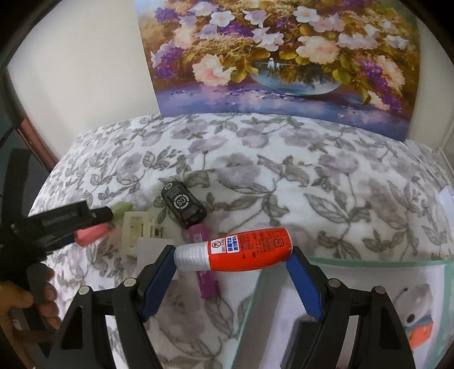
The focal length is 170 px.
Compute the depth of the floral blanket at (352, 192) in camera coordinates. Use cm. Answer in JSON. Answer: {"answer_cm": 19.1}
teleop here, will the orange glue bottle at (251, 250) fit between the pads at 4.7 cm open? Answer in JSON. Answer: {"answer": true}
